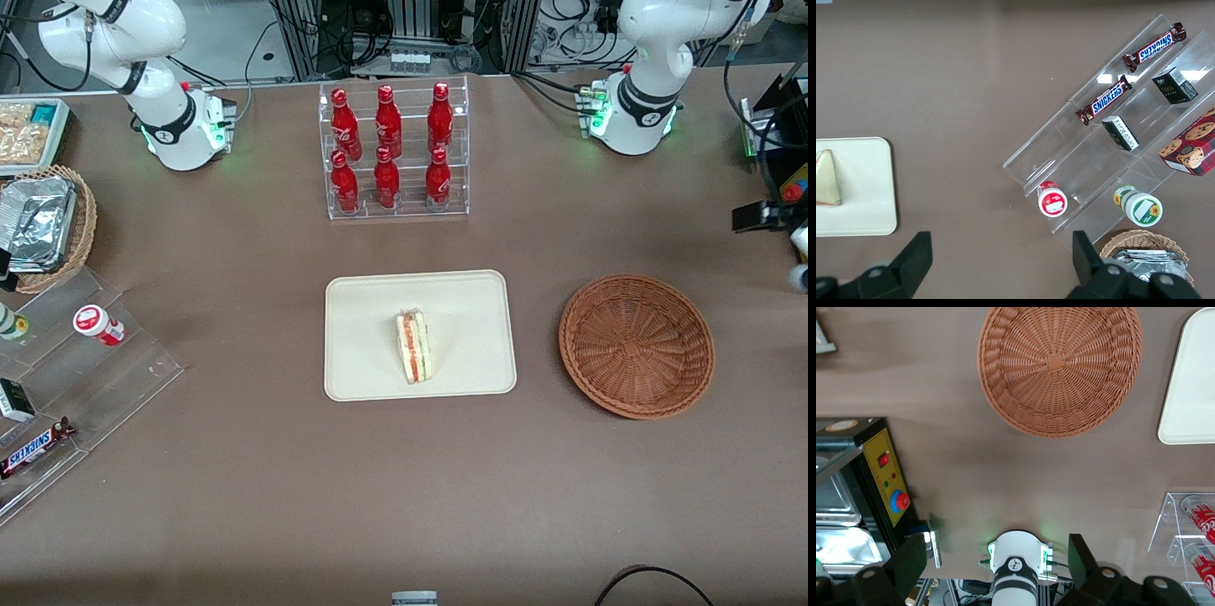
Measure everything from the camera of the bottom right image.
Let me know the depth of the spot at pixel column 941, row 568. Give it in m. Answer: Approx. 0.847 m.
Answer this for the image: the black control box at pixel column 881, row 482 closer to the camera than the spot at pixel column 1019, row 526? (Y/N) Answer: Y.
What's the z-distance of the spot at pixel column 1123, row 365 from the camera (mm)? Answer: Approx. 446 mm.
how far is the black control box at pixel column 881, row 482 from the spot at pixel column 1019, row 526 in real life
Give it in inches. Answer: Approx. 15.3 in.
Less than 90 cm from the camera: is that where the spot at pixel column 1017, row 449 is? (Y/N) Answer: Y.
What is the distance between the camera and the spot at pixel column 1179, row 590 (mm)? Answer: Approx. 93 mm.
